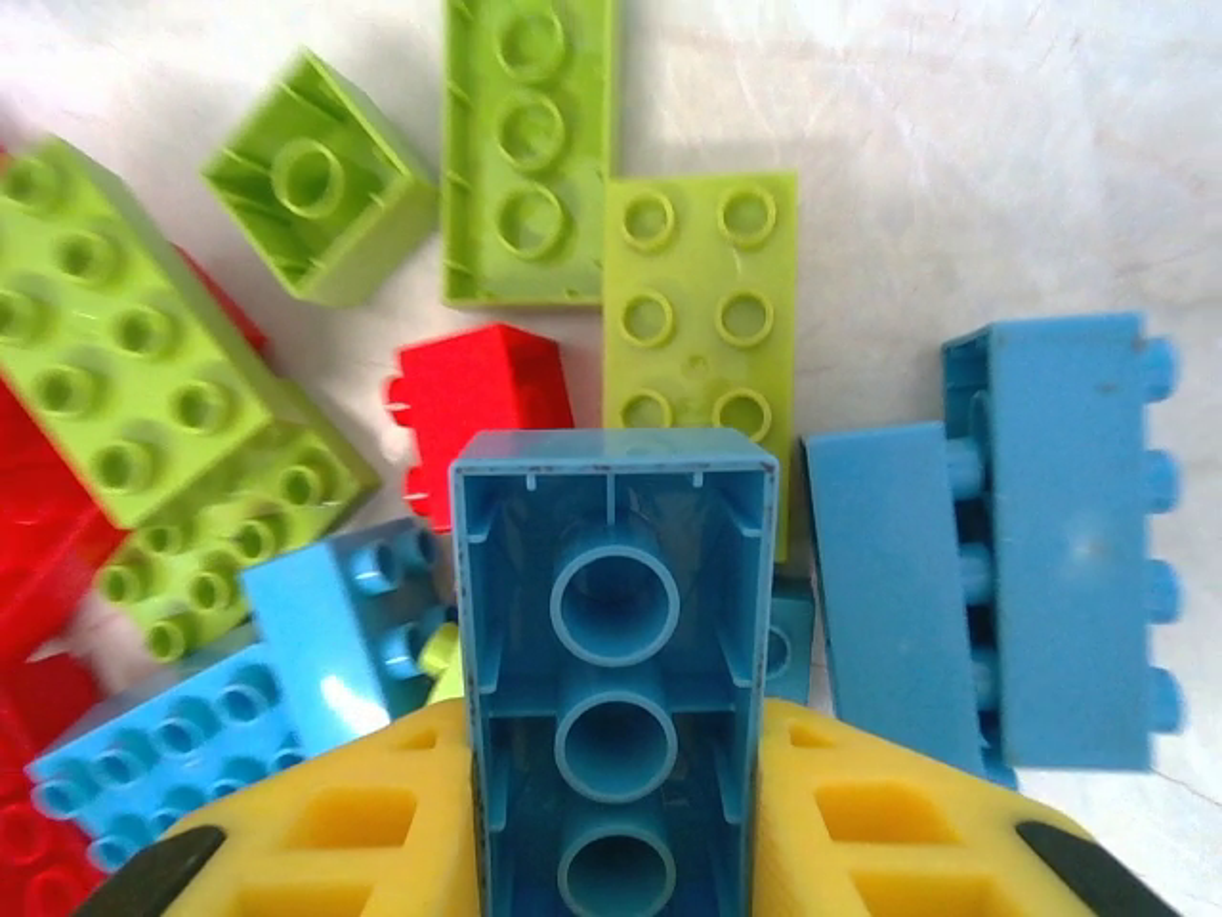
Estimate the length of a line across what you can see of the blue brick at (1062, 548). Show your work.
True span ~ 6.2 cm
Edges: (1058, 319), (1066, 766)
Span in the image = sqrt((1066 - 1058)**2 + (766 - 319)**2) = 447 px
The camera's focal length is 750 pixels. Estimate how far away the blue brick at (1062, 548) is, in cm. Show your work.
Depth = focal length * true span / span in the image = 750 * 6.2 / 447 = 10.4 cm
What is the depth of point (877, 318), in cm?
13.6
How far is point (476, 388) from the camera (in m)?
0.121
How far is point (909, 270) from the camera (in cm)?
13.4
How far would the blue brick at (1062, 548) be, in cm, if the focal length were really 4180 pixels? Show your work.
Depth = focal length * true span / span in the image = 4180 * 6.2 / 447 = 58.0 cm
